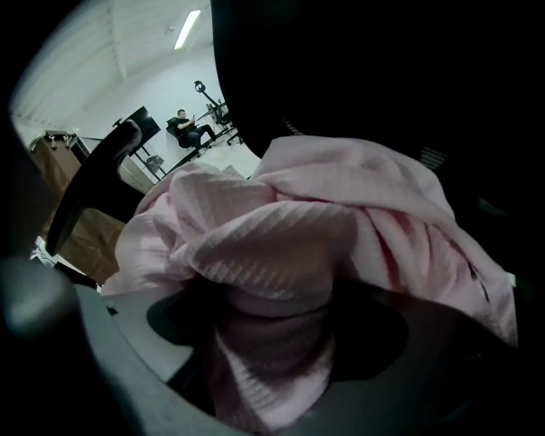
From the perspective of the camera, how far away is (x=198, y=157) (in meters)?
2.582

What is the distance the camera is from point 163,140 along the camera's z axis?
2.310m

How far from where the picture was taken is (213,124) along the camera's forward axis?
9.642 feet

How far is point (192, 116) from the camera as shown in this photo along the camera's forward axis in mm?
2530

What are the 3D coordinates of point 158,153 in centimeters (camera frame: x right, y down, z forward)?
(-282.6, -157.5, 238.8)

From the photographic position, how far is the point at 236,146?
2.023 meters

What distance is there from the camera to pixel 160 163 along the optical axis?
2.262 meters

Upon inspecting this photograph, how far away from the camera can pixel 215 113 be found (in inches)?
63.74

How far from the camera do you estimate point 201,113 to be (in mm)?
2647

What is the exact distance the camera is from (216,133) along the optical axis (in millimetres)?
3149

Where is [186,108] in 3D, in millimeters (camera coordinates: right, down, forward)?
(-2170, -2756, 2321)

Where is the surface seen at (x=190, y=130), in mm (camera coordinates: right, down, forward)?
(-1859, -1956, 2302)
